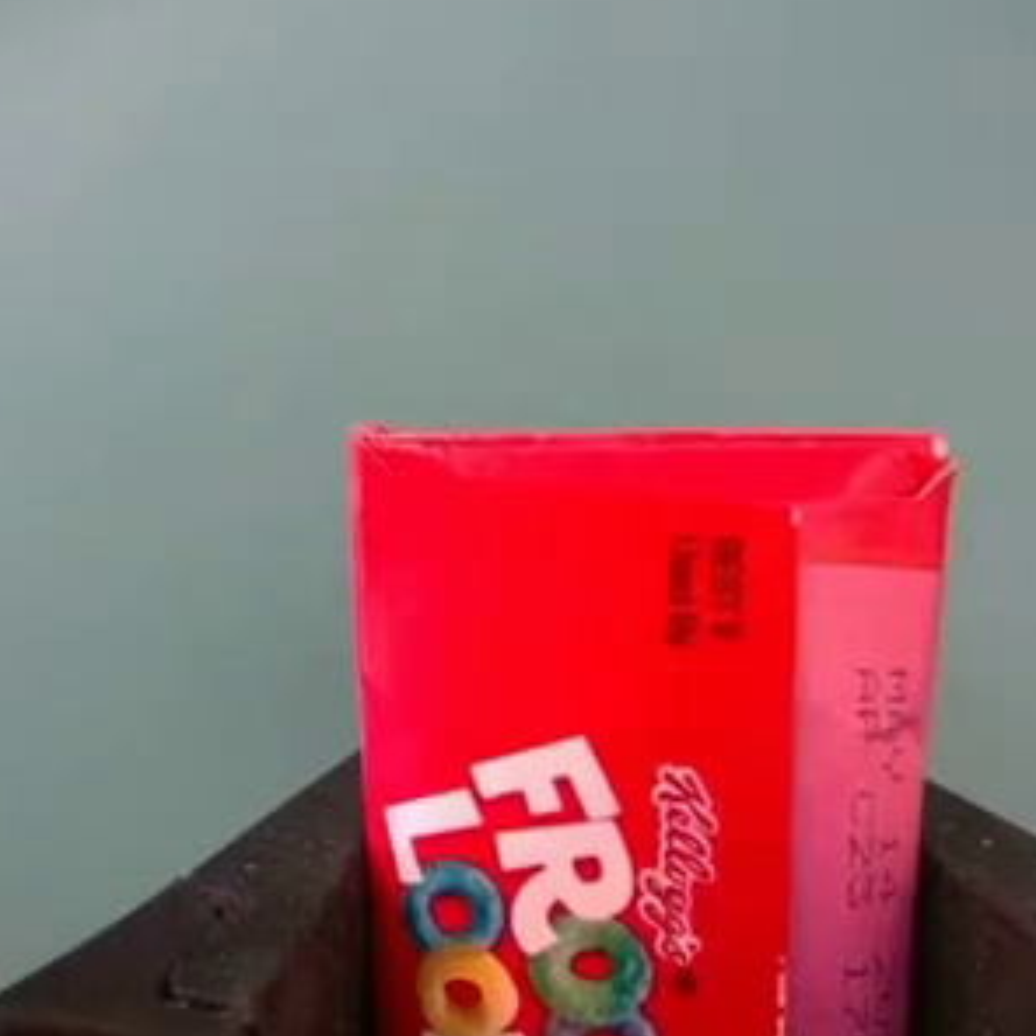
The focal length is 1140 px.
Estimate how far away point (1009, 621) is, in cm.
21.8
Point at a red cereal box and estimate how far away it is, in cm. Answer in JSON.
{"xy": [645, 593], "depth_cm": 7.4}
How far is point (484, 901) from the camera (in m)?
0.08
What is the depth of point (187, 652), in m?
0.23
